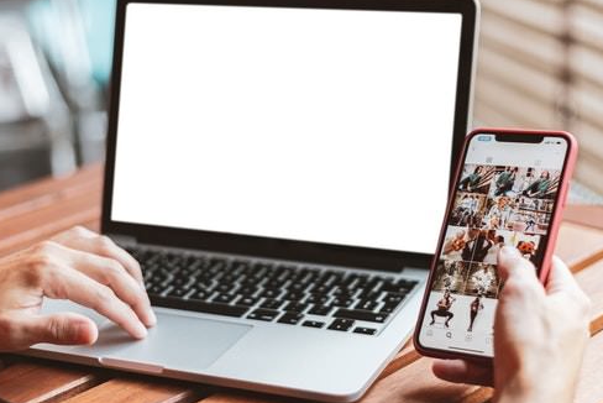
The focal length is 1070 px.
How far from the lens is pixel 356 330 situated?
3.37 ft

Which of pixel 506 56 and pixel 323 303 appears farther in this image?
pixel 506 56

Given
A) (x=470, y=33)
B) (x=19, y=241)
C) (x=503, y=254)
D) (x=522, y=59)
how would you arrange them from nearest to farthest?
(x=503, y=254), (x=470, y=33), (x=19, y=241), (x=522, y=59)

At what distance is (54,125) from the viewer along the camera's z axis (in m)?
3.34

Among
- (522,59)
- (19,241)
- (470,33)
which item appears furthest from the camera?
(522,59)

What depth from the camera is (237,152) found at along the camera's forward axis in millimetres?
1283

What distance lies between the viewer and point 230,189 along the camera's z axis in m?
1.28

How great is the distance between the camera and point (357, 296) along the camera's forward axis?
1.11m

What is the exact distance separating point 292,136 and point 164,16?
224mm

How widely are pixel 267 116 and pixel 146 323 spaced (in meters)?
0.32

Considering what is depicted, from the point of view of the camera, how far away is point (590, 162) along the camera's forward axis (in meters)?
2.55

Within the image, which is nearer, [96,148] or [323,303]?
[323,303]

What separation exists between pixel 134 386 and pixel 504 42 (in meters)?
2.08

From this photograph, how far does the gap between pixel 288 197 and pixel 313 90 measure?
127mm

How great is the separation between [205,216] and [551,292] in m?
0.51

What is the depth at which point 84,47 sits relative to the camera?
322 cm

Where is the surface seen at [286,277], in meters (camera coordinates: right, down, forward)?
(-0.02, 0.08, 1.18)

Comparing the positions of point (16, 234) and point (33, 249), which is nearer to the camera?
point (33, 249)

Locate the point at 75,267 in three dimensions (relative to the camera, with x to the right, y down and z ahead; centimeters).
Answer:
(-22, 7, 105)

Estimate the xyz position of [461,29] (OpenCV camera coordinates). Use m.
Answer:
(0.17, -0.19, 1.18)

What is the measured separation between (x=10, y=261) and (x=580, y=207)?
77 centimetres

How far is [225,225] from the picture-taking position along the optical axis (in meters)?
1.28

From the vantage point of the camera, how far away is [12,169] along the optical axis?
4.01 meters
